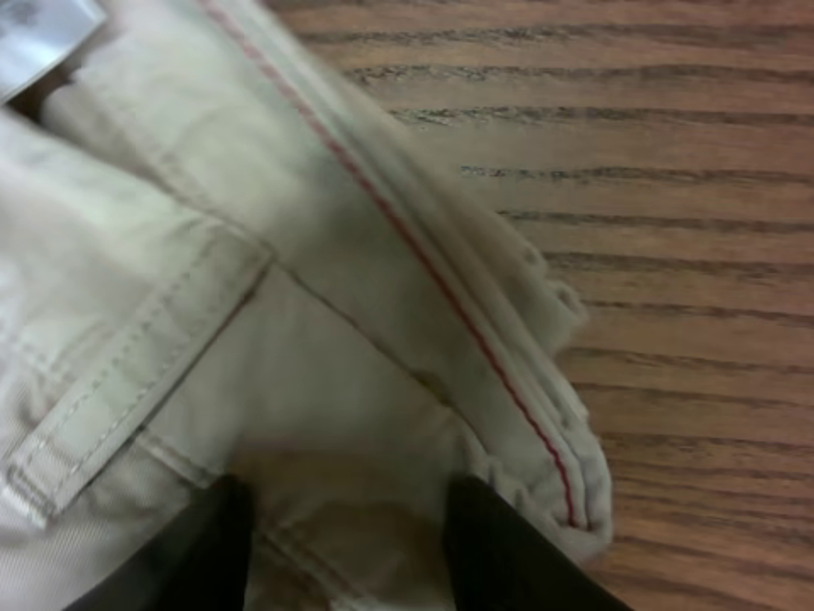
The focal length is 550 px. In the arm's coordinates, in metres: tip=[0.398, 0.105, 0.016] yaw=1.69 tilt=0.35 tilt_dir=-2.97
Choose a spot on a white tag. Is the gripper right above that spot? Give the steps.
White tag: pixel (0, 39)
Going straight down, the gripper lands at: (348, 469)
Gap right in the image ≈ -0.072 m
Gap up in the image ≈ 0.086 m
Image right, in the arm's axes = (cos(yaw), sin(yaw)) = (cos(1.69), sin(1.69)) = (-0.119, 0.993)
Image up, in the arm's axes = (-sin(yaw), cos(yaw)) = (-0.993, -0.119)
Move = gap right × image right + gap up × image up = -0.072 × (-0.119, 0.993) + 0.086 × (-0.993, -0.119) = (-0.077, -0.082) m
Target = tip + move = (0.398, 0.105) + (-0.077, -0.082) = (0.321, 0.023) m
Length of the move = √((-0.077)² + (-0.082)²) = 0.112 m
Lined up (within 0.02 m)? 0.112 ≥ 0.02, so no
